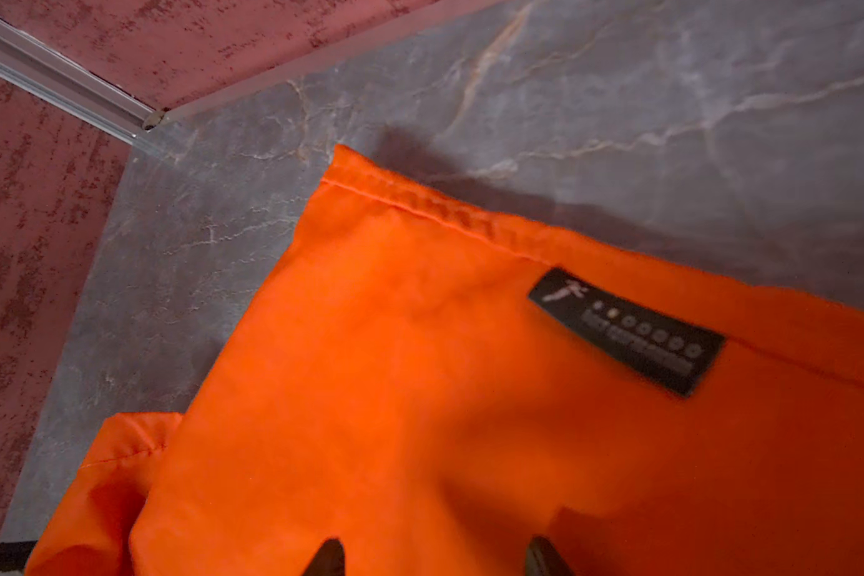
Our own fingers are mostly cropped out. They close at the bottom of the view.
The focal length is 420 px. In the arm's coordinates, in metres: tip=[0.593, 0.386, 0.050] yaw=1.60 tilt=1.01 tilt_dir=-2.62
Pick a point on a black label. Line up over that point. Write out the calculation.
Black label: at (627, 330)
Going straight down, the gripper lands at: (457, 558)
Error right in the image ~ 0.046 m
Error up in the image ~ 0.046 m
Image right, in the arm's axes = (cos(yaw), sin(yaw)) = (cos(1.60), sin(1.60)) = (-0.029, 1.000)
Image up, in the arm's axes = (-sin(yaw), cos(yaw)) = (-1.000, -0.029)
Move = error right * image right + error up * image up = 0.046 * (-0.029, 1.000) + 0.046 * (-1.000, -0.029) = (-0.047, 0.045) m
Target = tip + move = (0.593, 0.386) + (-0.047, 0.045) = (0.546, 0.431) m
Length of the move = sqrt((-0.047)**2 + 0.045**2) = 0.065 m
Lined up to begin with (within 0.02 m)? 0.065 >= 0.02, so no
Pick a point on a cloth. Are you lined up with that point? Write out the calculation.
Cloth: at (484, 445)
Going straight down, the gripper lands at: (457, 558)
Error right in the image ~ 0.010 m
Error up in the image ~ 0.025 m
Image right, in the arm's axes = (cos(yaw), sin(yaw)) = (cos(1.60), sin(1.60)) = (-0.029, 1.000)
Image up, in the arm's axes = (-sin(yaw), cos(yaw)) = (-1.000, -0.029)
Move = error right * image right + error up * image up = 0.010 * (-0.029, 1.000) + 0.025 * (-1.000, -0.029) = (-0.025, 0.009) m
Target = tip + move = (0.593, 0.386) + (-0.025, 0.009) = (0.568, 0.395) m
Length of the move = sqrt((-0.025)**2 + 0.009**2) = 0.027 m
Lined up (within 0.02 m)? 0.027 >= 0.02, so no
